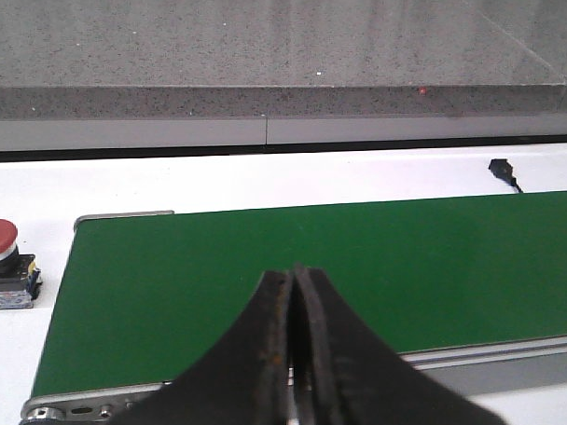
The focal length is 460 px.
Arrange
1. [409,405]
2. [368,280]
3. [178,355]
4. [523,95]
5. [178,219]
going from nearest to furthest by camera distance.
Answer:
[409,405], [178,355], [368,280], [178,219], [523,95]

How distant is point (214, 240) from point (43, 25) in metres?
0.453

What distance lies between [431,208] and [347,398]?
373mm

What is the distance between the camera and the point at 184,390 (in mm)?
66

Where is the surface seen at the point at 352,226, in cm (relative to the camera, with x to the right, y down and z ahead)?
(6.0, 1.2, 39.1)

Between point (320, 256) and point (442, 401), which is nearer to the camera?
point (442, 401)

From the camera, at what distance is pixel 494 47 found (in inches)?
25.33

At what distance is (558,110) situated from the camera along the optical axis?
595 mm

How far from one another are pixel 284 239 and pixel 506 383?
202mm

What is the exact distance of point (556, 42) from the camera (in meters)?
0.672

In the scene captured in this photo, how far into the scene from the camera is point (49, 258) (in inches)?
17.30

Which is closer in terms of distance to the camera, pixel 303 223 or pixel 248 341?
pixel 248 341

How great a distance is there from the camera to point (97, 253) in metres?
0.356

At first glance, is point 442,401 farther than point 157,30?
No

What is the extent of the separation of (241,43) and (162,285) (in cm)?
39.3

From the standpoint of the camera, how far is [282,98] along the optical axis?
0.533 metres

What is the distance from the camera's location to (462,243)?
1.255 feet

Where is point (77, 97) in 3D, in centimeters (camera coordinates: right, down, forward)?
(-22.4, -12.6, 50.2)

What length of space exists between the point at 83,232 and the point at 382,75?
38.6 cm

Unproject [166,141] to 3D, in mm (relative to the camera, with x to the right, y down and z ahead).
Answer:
(-146, -89, 572)

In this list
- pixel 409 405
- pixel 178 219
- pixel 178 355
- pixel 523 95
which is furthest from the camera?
pixel 523 95

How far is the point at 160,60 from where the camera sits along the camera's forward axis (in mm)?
553

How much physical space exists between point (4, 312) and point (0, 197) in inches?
6.32
